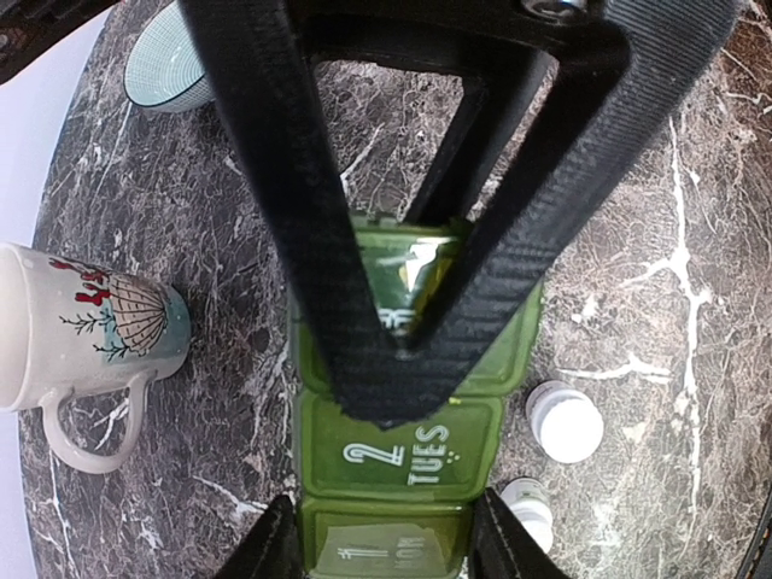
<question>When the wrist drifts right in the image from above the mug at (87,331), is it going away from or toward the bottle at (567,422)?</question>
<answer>Toward</answer>
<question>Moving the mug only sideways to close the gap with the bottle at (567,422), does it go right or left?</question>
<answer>Right</answer>
